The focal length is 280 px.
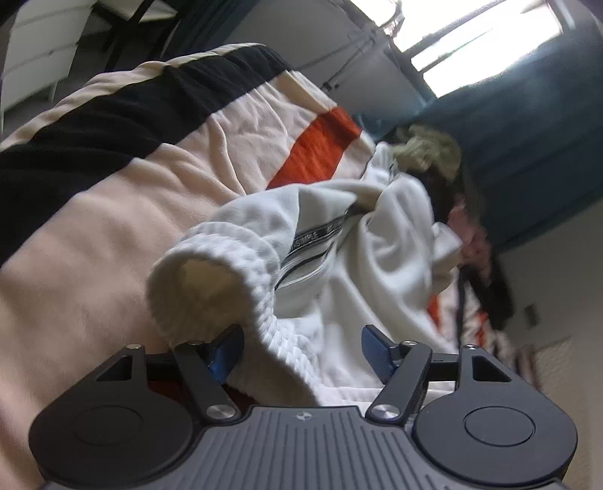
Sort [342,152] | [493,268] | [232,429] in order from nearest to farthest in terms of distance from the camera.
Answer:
[232,429], [342,152], [493,268]

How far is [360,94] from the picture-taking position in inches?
58.76

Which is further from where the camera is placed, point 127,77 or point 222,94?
point 222,94

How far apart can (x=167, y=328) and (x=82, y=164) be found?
0.14 meters

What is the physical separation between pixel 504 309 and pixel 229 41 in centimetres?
262.9

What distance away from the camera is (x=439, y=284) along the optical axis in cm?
50.6

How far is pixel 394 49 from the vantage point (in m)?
1.34

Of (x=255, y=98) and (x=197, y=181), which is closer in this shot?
(x=197, y=181)

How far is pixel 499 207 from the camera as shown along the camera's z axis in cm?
175.4

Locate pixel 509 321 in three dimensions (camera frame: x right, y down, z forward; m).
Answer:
(1.526, 0.428, 1.672)

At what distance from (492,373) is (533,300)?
224.7 cm

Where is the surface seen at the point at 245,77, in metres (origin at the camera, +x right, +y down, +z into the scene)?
(-0.094, -0.298, 0.376)

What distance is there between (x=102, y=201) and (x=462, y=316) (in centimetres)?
91.6

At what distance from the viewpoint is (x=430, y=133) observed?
1.41 m

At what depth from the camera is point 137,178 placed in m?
0.19

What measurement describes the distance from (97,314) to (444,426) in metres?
0.18

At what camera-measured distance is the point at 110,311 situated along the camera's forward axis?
5.70 inches

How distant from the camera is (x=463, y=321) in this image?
0.77 m

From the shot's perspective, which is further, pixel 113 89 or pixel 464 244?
pixel 464 244

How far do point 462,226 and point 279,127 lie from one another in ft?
4.58

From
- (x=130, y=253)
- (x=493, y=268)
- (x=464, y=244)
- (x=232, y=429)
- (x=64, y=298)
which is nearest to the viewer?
(x=232, y=429)

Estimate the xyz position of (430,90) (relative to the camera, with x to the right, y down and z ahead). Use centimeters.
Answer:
(82.1, -112.3, 144.7)

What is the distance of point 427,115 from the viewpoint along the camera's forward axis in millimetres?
1405
